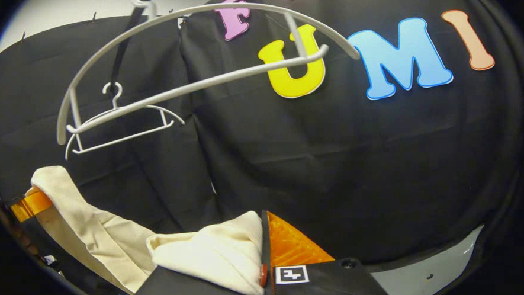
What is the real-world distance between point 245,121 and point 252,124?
0.043 metres

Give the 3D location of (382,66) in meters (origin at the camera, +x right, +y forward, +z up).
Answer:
(0.419, 0.493, 0.306)

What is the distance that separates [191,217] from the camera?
0.880 metres

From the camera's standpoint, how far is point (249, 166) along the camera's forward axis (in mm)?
881

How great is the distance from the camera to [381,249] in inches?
25.44

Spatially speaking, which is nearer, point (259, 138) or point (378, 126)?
point (378, 126)

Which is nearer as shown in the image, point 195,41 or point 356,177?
point 356,177

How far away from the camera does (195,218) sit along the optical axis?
0.893 m

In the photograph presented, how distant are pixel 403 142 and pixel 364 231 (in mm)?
462

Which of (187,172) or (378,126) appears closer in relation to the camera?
(378,126)

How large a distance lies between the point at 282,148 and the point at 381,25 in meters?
0.698

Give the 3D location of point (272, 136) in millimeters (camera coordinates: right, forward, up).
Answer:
(45, 791, 52)

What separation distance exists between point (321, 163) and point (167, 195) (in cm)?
72.3

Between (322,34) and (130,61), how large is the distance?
0.986 m

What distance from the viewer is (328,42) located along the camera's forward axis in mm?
579

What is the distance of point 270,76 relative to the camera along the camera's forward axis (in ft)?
2.436

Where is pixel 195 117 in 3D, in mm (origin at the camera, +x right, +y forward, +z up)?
(-380, 1009, 187)

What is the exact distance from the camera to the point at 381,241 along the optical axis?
0.635 meters

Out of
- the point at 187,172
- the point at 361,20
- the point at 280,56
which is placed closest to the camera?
the point at 361,20

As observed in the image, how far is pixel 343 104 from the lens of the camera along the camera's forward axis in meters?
0.613

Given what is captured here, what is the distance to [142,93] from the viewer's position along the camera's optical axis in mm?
808

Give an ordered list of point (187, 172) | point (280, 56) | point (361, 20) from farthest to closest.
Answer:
point (187, 172)
point (280, 56)
point (361, 20)

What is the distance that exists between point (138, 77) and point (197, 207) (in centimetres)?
86.4
